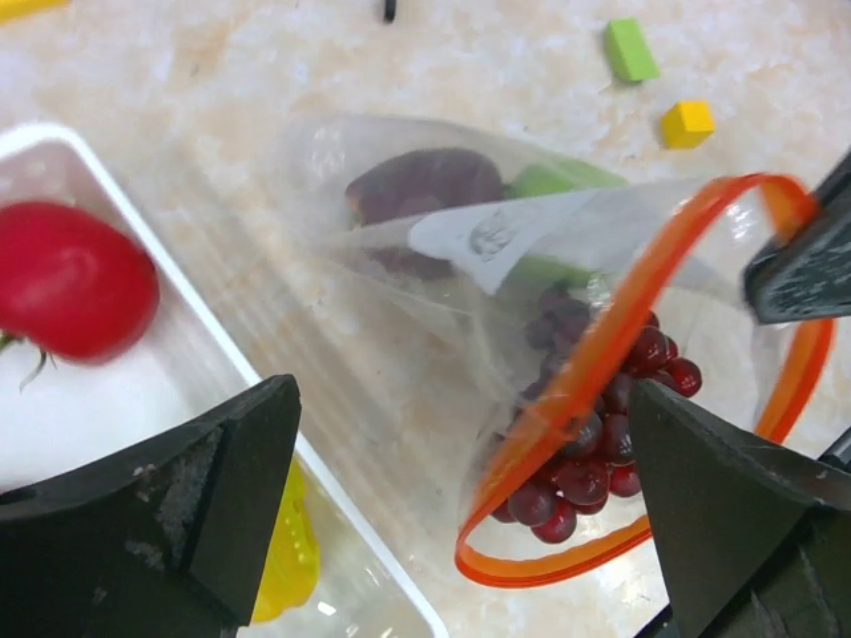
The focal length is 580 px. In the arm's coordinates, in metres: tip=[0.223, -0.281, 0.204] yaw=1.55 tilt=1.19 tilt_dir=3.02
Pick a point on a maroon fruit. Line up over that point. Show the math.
Maroon fruit: pixel (553, 532)
Going straight down, the gripper lands at: (380, 454)
Offset right in the picture ≈ 0.065 m
Offset up in the picture ≈ -0.039 m
Picture right, in the arm's axes = (cos(yaw), sin(yaw)) = (cos(1.55), sin(1.55)) = (0.021, 1.000)
Picture up, in the arm's axes = (-sin(yaw), cos(yaw)) = (-1.000, 0.021)
Move = offset right × picture right + offset up × picture up = 0.065 × (0.021, 1.000) + (-0.039) × (-1.000, 0.021) = (0.040, 0.064) m
New position = tip + move = (0.223, -0.281) + (0.040, 0.064) = (0.263, -0.217) m
Distance to move = √(0.040² + 0.064²) = 0.075 m
Lined up to begin with (within 0.02 m)? 0.075 ≥ 0.02, so no
